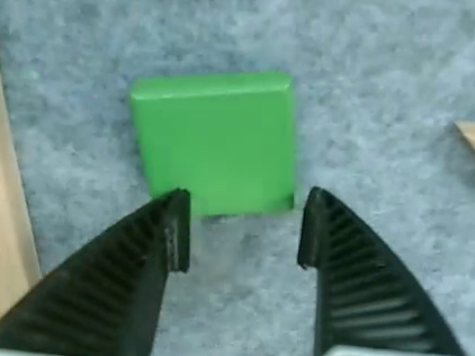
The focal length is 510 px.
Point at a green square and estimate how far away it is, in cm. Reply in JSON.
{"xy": [213, 140], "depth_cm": 11.4}
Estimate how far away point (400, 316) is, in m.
0.084
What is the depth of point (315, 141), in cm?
12.3
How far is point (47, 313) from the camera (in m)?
0.084
